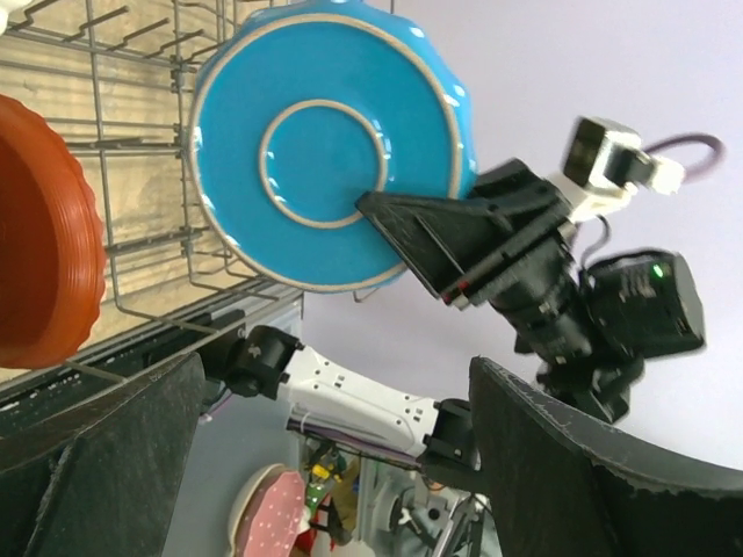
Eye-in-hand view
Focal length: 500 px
What's the distance between the gripper's fingertips and the orange plate at [24, 232]?
A. 22.2 cm
B. 2.7 cm
C. 11.0 cm
D. 5.4 cm
A.
